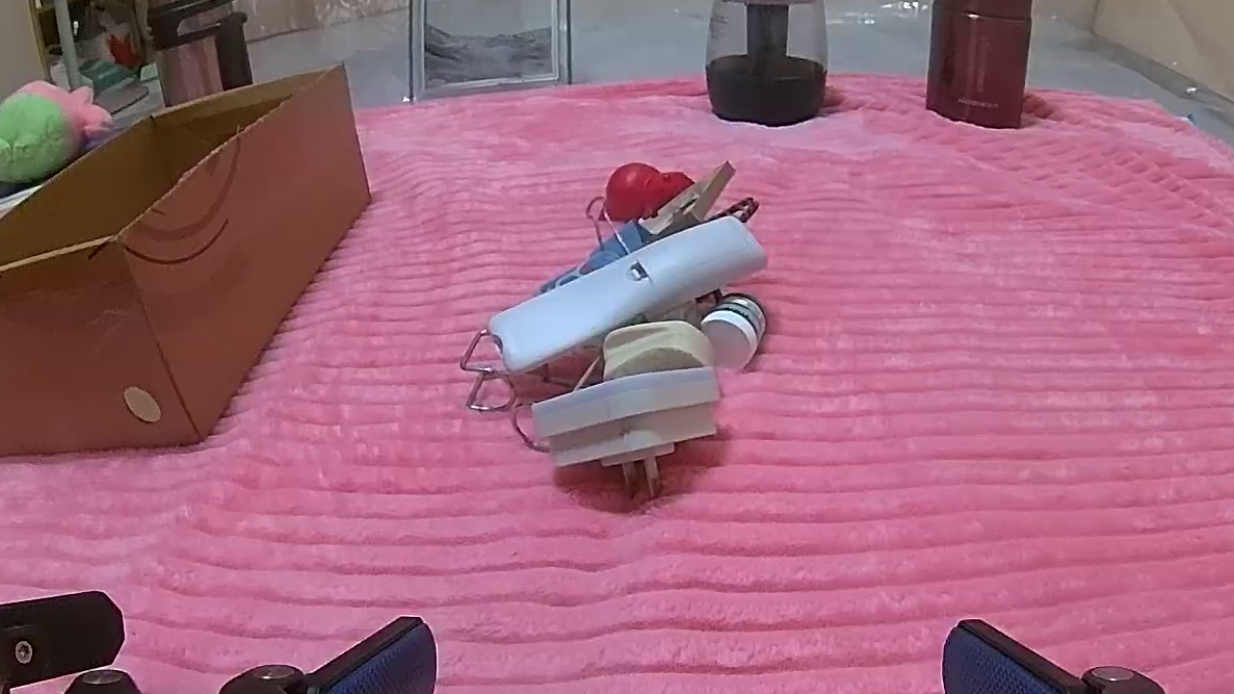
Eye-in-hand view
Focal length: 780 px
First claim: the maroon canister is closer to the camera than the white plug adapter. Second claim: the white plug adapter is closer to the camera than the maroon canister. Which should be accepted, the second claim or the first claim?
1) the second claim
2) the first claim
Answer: 1) the second claim
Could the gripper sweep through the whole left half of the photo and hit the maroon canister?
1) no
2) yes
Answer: 1) no
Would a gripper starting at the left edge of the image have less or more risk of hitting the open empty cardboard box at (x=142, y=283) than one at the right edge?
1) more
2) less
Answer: 1) more
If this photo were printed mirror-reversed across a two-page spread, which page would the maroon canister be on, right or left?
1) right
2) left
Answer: 2) left
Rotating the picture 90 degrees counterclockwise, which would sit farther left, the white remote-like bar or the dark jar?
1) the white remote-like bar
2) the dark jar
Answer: 2) the dark jar
